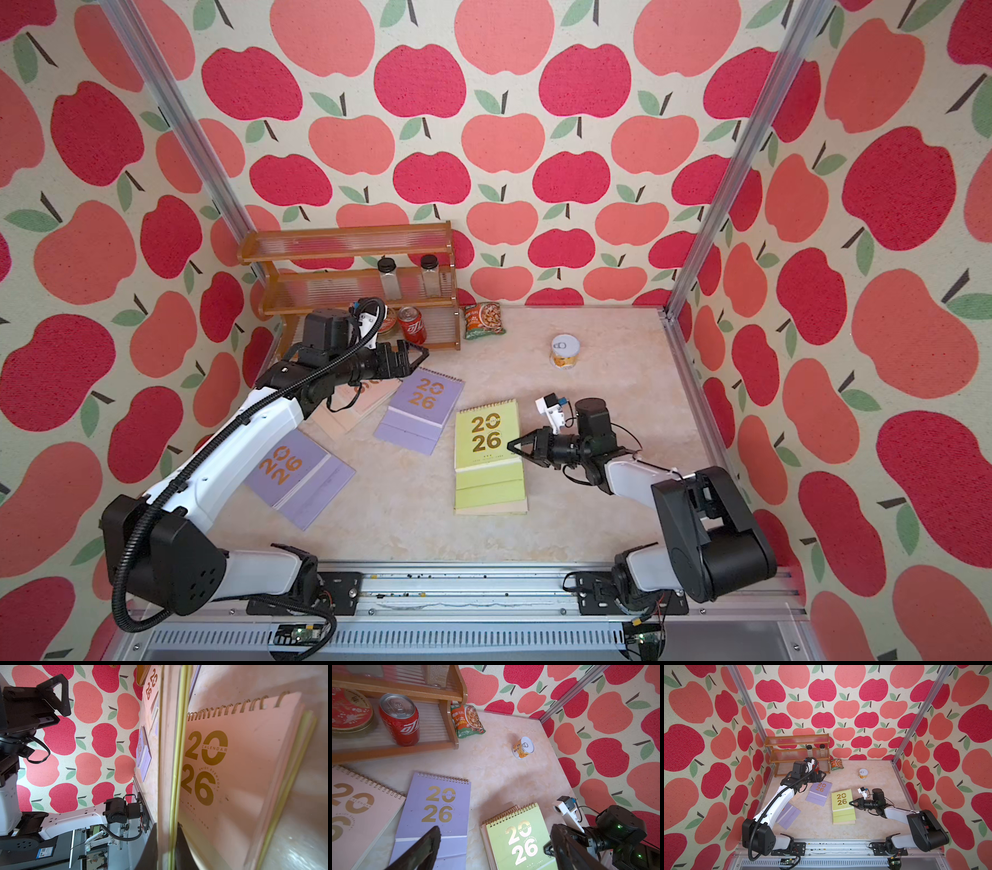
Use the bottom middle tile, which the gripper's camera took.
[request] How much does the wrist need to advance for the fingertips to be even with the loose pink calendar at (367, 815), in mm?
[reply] 93 mm
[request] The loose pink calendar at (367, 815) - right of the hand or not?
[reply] no
